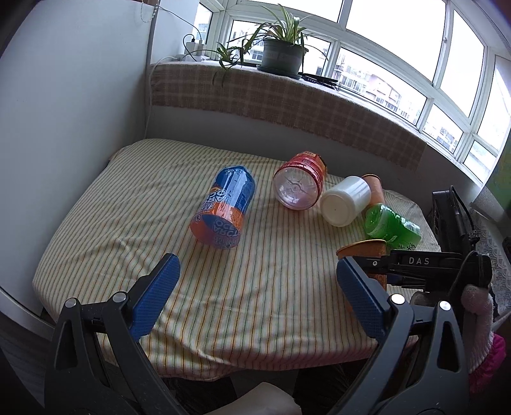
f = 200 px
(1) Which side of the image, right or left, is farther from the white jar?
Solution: Left.
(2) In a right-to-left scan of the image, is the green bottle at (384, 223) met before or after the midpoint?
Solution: Before.
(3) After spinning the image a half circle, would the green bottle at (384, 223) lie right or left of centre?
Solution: Left.
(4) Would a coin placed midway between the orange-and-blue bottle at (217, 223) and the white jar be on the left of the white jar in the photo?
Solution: Yes.
